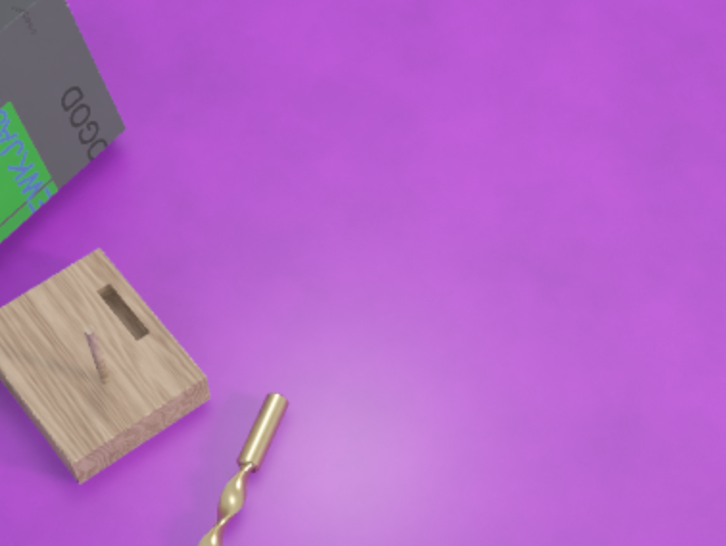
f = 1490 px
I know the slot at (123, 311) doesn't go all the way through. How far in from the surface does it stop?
Around 0.9 cm.

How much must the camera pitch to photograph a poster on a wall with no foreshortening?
Around 57 deg.

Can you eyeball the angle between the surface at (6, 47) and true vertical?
Around 17 deg.

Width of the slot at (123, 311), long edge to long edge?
Around 0.7 cm.

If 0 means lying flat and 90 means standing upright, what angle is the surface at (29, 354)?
Around 0 deg.

